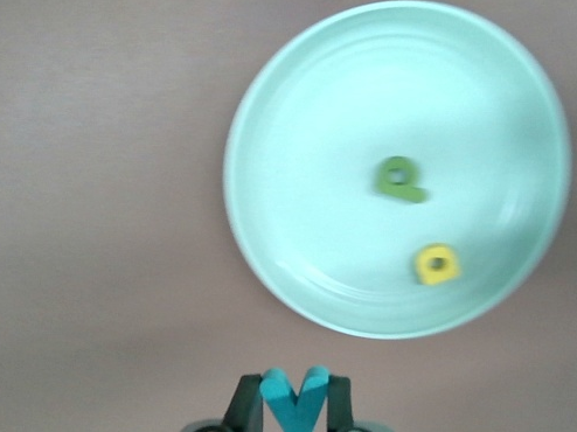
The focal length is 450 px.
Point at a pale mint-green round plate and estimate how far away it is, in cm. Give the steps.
Location: (418, 81)
Edge pixels: (224, 169), (569, 169)
Apparent span = 569 − 224 = 345 px
Actual span ≈ 20.0 cm
Distance = focal length × actual span / apparent span = 450 × 20.0 / 345 = 26.1 cm
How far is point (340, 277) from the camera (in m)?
0.303
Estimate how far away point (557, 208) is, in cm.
26.9
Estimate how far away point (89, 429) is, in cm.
35.1
